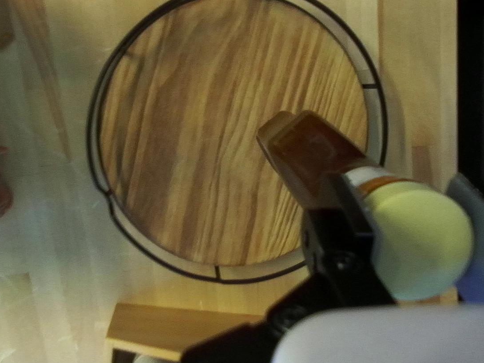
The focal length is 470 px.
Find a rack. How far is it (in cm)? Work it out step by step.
Position in the image: (188, 142)
Endpoints: (133, 244), (331, 12)
Apparent span = sqrt((331 - 133)^2 + (244 - 12)^2) = 305 px
Real span: about 27.0 cm
Distance from the camera = focal length * real span / apparent span = 470 * 27.0 / 305 = 41.6 cm
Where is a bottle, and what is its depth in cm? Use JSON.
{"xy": [313, 152], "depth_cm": 21.8}
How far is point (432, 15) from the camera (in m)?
0.411
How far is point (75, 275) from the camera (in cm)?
43.2
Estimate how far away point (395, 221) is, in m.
0.142
